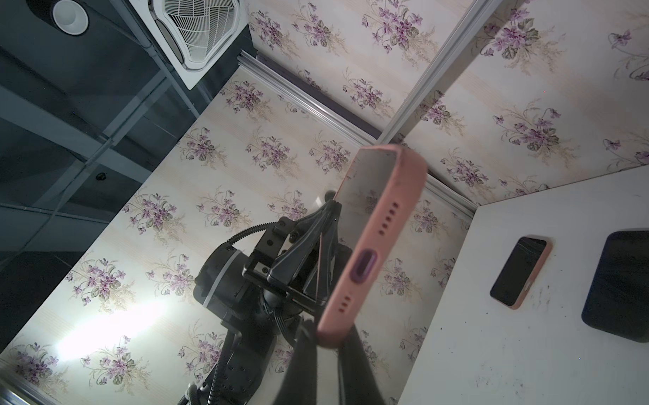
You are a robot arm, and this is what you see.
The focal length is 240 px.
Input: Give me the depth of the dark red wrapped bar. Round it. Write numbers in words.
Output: Can't see any dark red wrapped bar
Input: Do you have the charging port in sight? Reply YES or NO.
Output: YES
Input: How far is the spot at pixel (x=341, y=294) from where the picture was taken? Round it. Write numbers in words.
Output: Eight centimetres
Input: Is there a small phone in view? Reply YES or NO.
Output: YES
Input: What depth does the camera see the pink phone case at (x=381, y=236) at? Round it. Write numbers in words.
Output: Eight centimetres
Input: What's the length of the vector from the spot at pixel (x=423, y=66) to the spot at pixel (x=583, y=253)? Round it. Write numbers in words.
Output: Forty-seven centimetres
